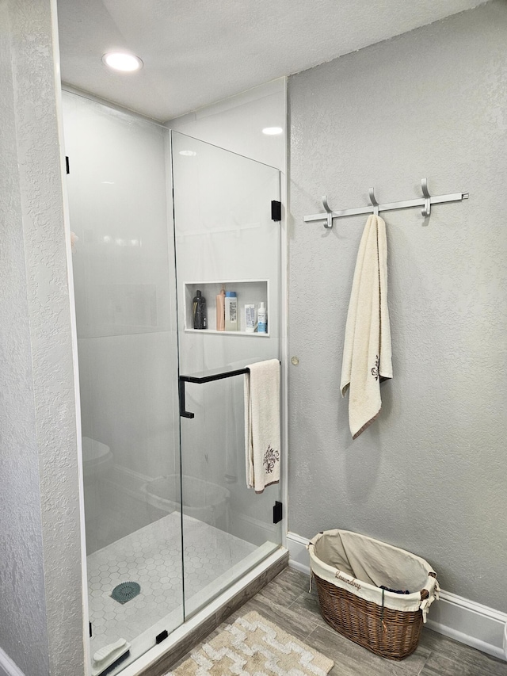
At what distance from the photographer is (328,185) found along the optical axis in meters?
1.90

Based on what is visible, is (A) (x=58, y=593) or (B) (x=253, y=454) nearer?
(A) (x=58, y=593)

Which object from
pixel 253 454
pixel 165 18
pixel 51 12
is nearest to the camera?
pixel 51 12

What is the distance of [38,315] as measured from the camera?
118 cm

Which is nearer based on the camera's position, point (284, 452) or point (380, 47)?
point (380, 47)

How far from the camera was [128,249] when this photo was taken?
1.56 meters

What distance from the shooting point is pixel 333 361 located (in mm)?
1942

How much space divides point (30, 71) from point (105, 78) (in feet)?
2.97

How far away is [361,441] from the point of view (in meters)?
1.88

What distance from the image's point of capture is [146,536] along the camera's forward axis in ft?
5.51

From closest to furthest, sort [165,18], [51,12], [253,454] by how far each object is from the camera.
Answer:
1. [51,12]
2. [165,18]
3. [253,454]

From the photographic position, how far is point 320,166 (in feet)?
6.27

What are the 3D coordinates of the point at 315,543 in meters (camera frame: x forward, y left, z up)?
(1.86, -0.27, -0.87)

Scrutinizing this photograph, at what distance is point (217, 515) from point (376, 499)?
27.0 inches

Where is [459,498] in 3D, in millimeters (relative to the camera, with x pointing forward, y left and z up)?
(1654, -783, -610)

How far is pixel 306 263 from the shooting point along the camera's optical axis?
6.54 ft

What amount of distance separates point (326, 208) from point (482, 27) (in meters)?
0.78

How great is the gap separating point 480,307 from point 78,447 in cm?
143

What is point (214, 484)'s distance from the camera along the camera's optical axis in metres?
1.86

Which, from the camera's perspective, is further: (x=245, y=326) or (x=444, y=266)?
(x=245, y=326)

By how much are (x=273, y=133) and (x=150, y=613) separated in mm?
2075

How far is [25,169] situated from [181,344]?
2.53 feet

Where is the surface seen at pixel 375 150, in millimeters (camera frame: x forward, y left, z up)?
(1752, -489, 755)
